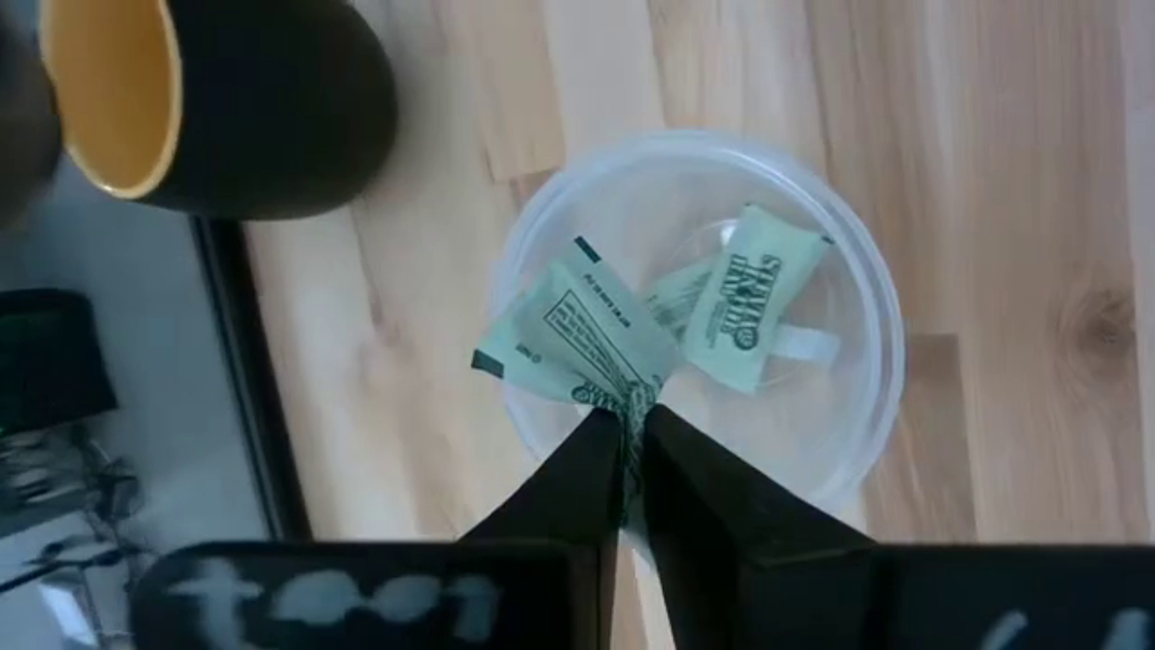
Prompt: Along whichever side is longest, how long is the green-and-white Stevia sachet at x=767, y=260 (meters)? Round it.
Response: About 0.06 meters.

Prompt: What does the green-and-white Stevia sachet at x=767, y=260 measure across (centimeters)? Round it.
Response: About 3 centimeters.

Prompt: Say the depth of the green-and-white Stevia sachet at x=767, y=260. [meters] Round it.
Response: About 0.20 meters.

